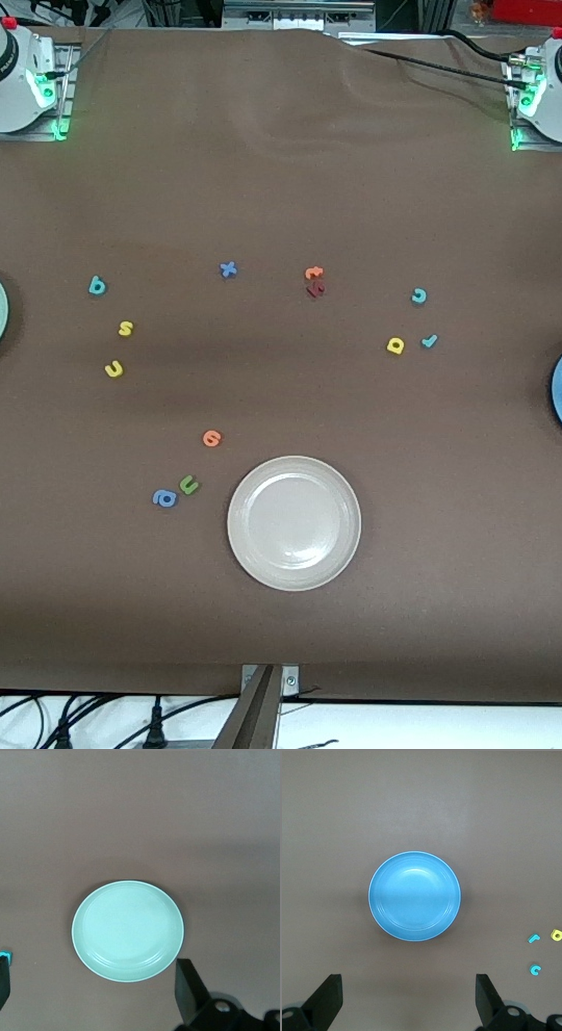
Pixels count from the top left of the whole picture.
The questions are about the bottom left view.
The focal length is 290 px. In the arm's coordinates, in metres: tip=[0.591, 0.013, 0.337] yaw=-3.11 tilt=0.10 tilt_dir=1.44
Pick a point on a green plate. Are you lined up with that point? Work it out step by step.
Green plate: pixel (128, 931)
Going straight down, the gripper lands at: (108, 854)
Error right in the image: about 0.034 m
Error up in the image: about -0.144 m
Image right, in the arm's axes = (cos(yaw), sin(yaw)) = (cos(-3.11), sin(-3.11)) = (-1.000, -0.032)
Image up, in the arm's axes = (-sin(yaw), cos(yaw)) = (0.032, -1.000)
Move = error right * image right + error up * image up = 0.034 * (-1.000, -0.032) + (-0.144) * (0.032, -1.000) = (-0.039, 0.143) m
Target = tip + move = (0.591, 0.013) + (-0.039, 0.143) = (0.552, 0.156) m
Length of the move = sqrt((-0.039)^2 + 0.143^2) = 0.148 m
Lined up (within 0.02 m)? 0.148 >= 0.02, so no
